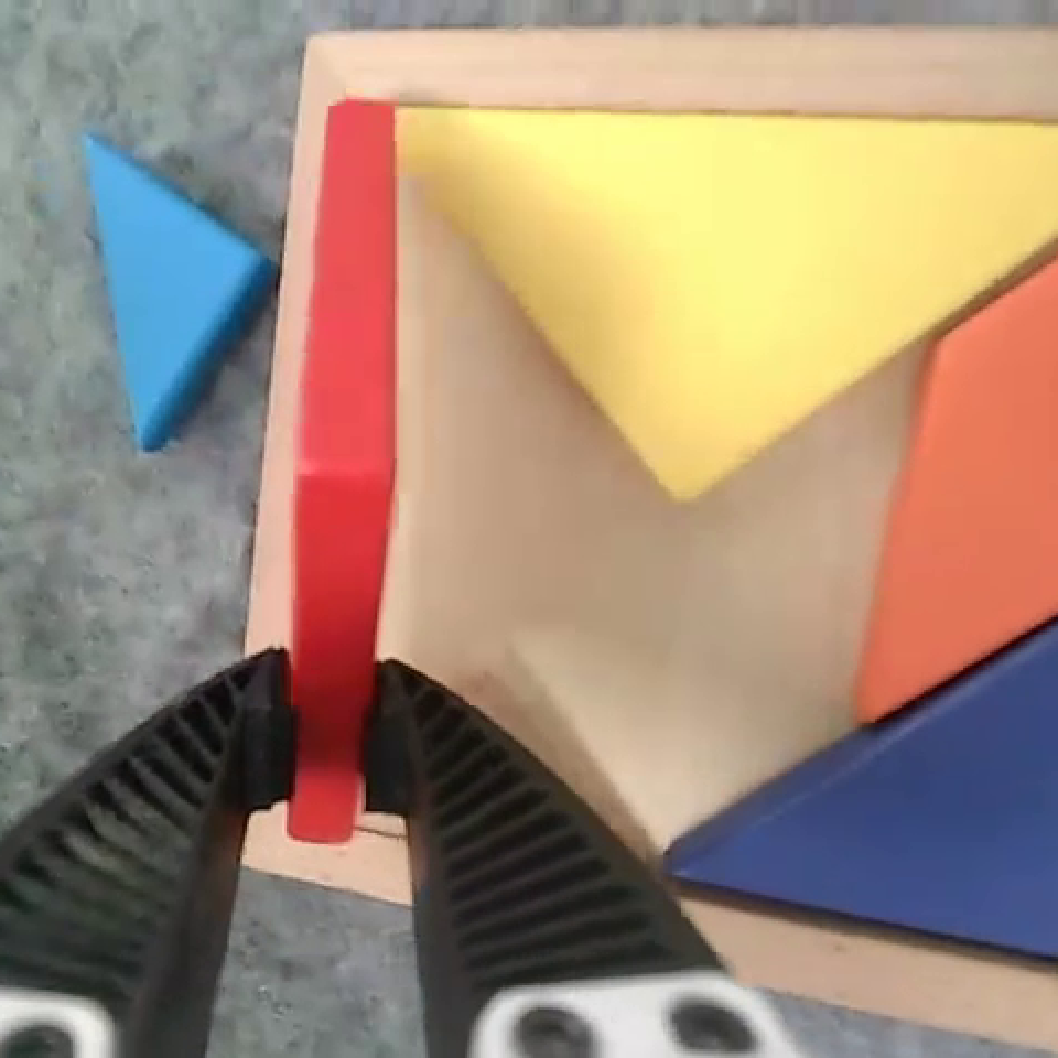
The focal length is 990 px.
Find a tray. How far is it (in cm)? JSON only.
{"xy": [649, 62], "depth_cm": 12.9}
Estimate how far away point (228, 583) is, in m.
0.159
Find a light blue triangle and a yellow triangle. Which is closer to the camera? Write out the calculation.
Light blue triangle: at (170, 276), depth ≈ 14.8 cm
Yellow triangle: at (737, 267), depth ≈ 12.7 cm
Depths: 12.7 < 14.8
Answer: yellow triangle
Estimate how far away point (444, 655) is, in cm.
14.8
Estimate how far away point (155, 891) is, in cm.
8.9
